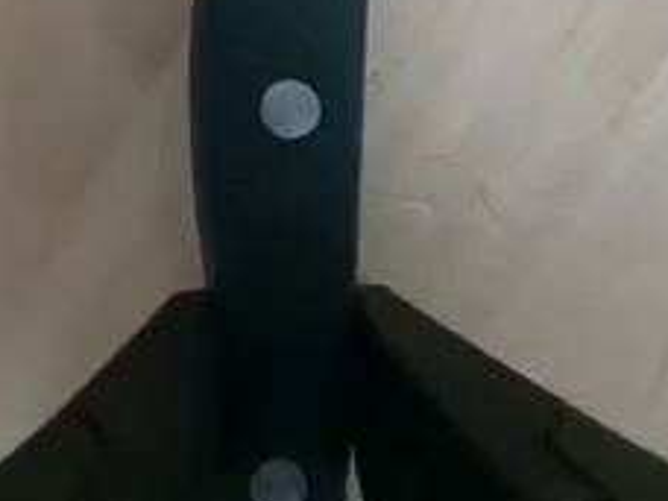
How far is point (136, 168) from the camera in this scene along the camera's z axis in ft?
0.300

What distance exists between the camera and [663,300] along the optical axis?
102mm

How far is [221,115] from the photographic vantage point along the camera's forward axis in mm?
84

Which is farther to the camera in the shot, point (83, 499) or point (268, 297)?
point (268, 297)

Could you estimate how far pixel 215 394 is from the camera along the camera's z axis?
0.085m

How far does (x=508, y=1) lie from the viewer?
9.3 cm

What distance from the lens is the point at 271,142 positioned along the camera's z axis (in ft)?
0.279

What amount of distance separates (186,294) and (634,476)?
0.047m

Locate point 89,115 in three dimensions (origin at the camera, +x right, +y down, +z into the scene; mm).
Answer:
(-24, -13, 90)

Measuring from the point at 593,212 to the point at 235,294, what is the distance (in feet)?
0.122

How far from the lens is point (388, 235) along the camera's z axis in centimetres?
9.7

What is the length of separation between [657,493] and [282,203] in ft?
0.126

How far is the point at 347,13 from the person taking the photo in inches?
3.27

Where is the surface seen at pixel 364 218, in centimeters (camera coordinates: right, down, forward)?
(0.3, -0.3, 9.6)

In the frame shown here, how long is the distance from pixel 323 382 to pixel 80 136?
33 mm

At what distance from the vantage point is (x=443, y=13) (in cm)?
9.2

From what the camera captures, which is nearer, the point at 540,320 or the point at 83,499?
the point at 83,499

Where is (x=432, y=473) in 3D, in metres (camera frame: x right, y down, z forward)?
(0.007, 0.018, 0.080)

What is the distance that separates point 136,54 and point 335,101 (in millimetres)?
21

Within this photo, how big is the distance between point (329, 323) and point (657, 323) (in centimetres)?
3.5
